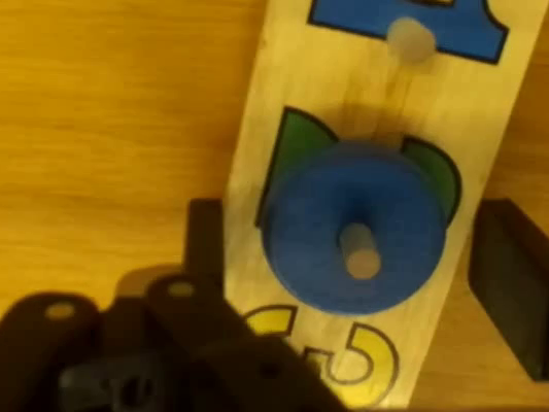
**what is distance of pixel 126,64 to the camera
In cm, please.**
The camera sees pixel 126,64 at a depth of 16.1 cm.

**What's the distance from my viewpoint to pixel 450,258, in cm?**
The estimated depth of pixel 450,258 from the camera is 17.0 cm.

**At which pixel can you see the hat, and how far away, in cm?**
I don't see any hat in this image.

